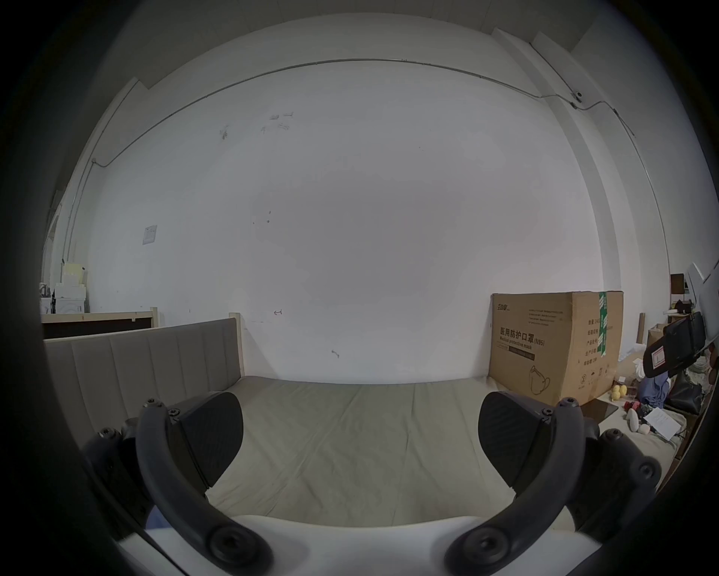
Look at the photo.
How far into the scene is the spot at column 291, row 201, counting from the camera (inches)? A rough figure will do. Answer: 46 inches.
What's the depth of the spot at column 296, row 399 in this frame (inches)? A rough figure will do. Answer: 35 inches.
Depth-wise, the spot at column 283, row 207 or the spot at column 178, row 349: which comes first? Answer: The spot at column 178, row 349.
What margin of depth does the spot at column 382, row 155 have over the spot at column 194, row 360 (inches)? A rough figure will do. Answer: 18 inches.
